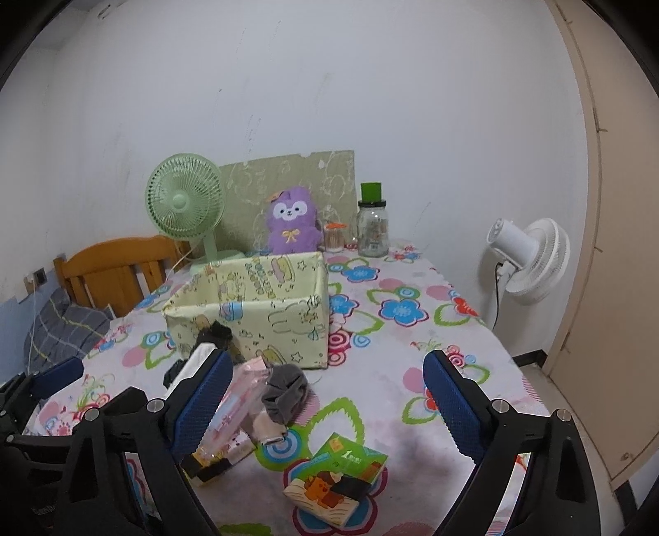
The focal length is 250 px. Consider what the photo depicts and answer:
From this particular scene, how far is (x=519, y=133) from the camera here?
0.585 m

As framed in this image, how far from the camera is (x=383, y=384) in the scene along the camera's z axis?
26.3 centimetres

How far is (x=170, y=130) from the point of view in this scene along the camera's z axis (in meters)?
0.598

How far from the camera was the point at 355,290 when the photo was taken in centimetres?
48.1

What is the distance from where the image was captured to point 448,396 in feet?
0.272

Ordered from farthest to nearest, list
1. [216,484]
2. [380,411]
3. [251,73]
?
[251,73] > [380,411] > [216,484]

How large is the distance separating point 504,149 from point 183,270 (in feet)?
3.685

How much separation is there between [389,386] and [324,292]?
13.3cm

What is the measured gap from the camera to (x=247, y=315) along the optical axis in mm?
256

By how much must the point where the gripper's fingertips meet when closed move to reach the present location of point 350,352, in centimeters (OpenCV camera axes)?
(2.9, 5.3, 18.9)

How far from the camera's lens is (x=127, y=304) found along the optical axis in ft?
2.717

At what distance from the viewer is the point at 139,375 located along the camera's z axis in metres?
0.278

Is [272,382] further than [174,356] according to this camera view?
No

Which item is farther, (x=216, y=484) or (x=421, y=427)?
(x=421, y=427)

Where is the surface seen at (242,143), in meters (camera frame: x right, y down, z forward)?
(-0.251, -0.412, 0.641)

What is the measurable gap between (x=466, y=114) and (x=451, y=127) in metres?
0.079

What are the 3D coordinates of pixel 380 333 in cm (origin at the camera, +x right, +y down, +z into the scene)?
(7.5, 7.2, 34.8)

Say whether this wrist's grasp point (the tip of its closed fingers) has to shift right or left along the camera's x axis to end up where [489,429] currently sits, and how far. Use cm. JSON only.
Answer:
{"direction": "right", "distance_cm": 4.9}

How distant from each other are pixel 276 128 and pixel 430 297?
61.0 cm

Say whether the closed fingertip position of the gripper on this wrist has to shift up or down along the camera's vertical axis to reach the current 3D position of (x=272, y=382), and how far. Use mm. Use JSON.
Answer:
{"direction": "down", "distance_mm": 55}

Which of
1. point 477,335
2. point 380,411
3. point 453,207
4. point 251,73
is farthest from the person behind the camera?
point 453,207

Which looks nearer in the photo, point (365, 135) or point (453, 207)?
point (365, 135)

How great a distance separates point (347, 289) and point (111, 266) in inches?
37.73

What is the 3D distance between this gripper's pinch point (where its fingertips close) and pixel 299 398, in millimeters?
121

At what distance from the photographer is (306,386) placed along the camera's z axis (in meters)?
0.241

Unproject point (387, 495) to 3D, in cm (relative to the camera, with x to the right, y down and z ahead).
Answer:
(4.8, 16.9, 14.5)

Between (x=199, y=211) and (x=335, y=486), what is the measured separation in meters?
0.575
